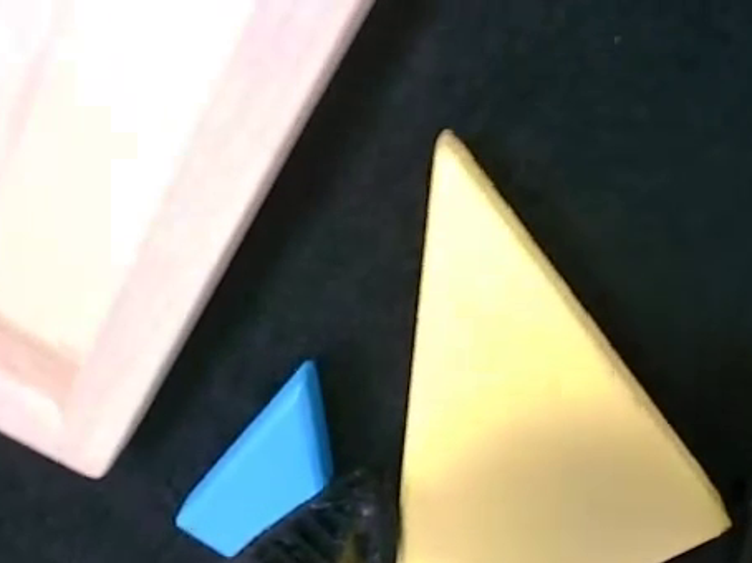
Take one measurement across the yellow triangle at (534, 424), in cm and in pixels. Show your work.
Real size ≈ 4.0 cm
Edge pixels: (408, 412), (680, 439)
Size in the image = sqrt((680 - 408)^2 + (439 - 412)^2) = 273 px
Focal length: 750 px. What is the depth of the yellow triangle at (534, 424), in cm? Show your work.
Distance = focal length * real size / size in the image = 750 * 4.0 / 273 = 11.0 cm
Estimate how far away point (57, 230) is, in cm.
10.2
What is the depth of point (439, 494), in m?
0.118
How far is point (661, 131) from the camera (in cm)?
9.4
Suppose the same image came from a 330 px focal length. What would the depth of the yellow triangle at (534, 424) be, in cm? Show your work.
Distance = focal length * real size / size in the image = 330 * 4.0 / 273 = 4.8 cm
